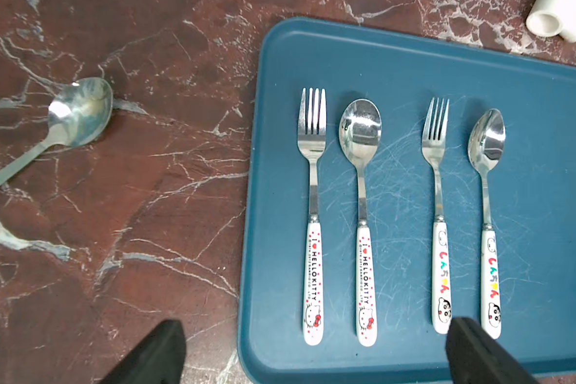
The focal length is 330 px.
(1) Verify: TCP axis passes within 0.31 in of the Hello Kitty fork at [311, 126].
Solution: no
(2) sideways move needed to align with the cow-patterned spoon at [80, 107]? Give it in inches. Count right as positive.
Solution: -6.0
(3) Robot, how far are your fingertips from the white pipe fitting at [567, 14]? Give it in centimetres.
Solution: 37.7
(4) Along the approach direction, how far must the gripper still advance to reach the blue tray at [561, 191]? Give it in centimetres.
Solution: 20.6
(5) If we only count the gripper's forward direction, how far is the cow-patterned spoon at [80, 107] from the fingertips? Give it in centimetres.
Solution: 13.9
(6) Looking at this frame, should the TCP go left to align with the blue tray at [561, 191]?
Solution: no
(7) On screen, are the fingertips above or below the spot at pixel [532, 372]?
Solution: above
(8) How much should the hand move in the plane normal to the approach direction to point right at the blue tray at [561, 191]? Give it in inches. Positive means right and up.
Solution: [9.5, -3.7]
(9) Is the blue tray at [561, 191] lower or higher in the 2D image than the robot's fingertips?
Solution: higher
